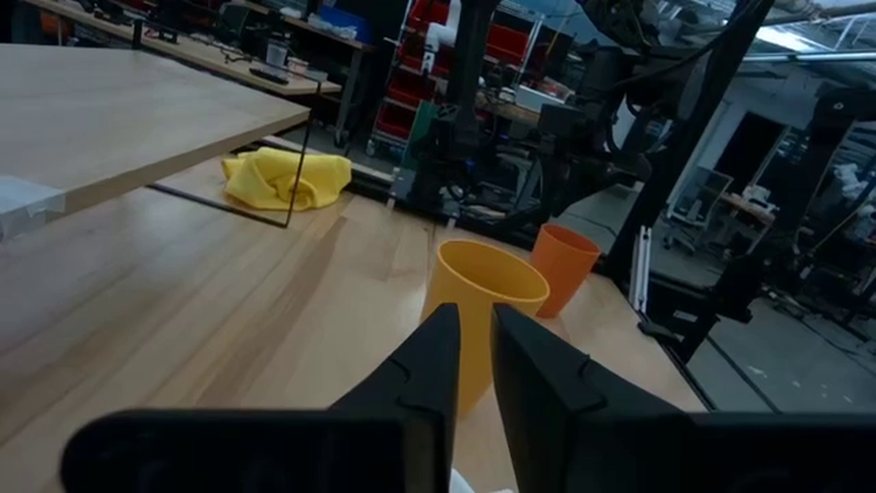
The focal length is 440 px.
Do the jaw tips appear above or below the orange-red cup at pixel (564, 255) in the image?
The jaw tips appear below the orange-red cup at pixel (564, 255) in the image.
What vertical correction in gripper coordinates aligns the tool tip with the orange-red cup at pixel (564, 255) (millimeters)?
You'd move 130 mm down.
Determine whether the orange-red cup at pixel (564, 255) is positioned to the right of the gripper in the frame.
Yes
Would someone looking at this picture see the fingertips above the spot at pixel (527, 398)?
Yes.
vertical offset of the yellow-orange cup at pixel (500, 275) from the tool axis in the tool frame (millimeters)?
You'd move 87 mm down.
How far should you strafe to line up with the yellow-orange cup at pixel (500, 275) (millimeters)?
Approximately 37 mm right.
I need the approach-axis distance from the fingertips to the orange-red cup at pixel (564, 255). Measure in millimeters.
About 399 mm along the axis.
